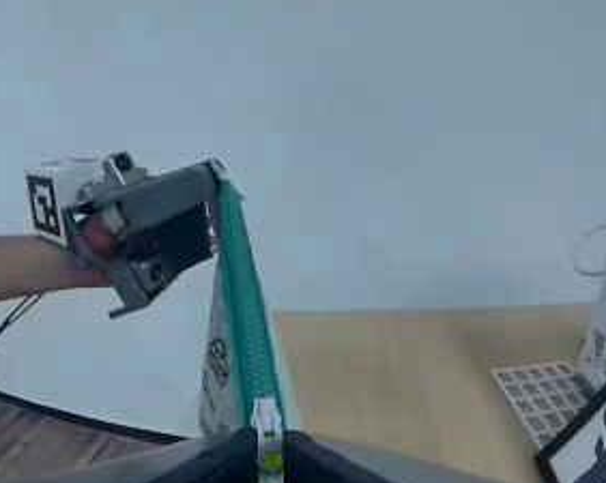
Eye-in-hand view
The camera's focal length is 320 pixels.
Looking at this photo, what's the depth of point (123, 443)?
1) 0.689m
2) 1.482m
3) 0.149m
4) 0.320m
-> 2
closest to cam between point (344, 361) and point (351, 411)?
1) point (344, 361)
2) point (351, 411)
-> 2
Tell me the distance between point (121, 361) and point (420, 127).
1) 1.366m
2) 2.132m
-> 1
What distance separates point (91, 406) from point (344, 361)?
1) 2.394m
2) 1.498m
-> 2
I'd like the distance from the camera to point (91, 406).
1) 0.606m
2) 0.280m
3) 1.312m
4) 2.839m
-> 3
